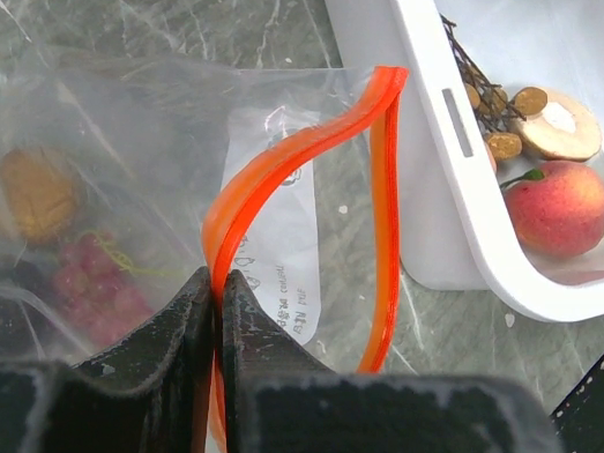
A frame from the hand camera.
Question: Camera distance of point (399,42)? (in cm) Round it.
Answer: 31 cm or so.

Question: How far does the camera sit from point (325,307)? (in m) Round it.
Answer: 0.37 m from the camera.

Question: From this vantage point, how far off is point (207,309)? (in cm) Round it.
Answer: 11 cm, roughly.

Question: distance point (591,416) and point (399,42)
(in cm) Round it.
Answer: Close to 33 cm.

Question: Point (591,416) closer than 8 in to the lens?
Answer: nope

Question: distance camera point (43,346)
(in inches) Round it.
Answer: 12 in.

